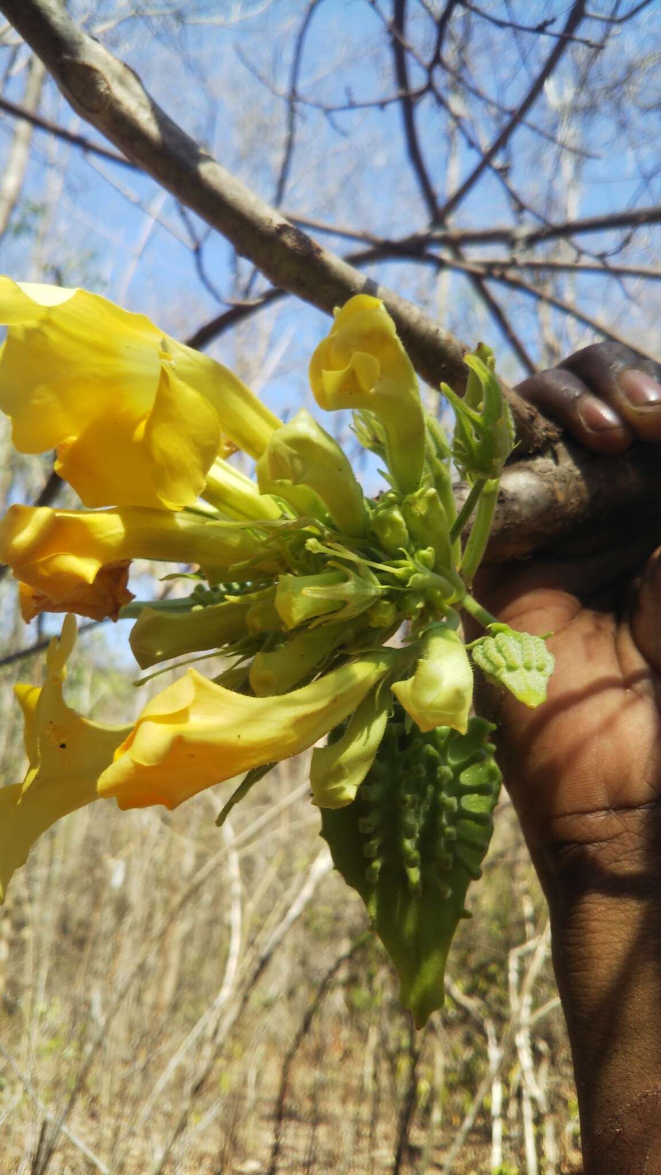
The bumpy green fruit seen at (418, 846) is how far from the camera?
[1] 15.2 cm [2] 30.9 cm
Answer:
[2]
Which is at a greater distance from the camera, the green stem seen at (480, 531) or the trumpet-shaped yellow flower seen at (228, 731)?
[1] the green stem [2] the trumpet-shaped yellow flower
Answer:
[1]
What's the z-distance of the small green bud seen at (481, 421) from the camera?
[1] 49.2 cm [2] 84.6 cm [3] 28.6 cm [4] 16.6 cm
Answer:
[3]
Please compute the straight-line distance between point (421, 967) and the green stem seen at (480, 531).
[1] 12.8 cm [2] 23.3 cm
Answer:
[1]
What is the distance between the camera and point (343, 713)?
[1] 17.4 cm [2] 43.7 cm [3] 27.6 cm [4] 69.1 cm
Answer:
[3]
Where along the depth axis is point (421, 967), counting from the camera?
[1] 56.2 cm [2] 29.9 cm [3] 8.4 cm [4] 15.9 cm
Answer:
[2]
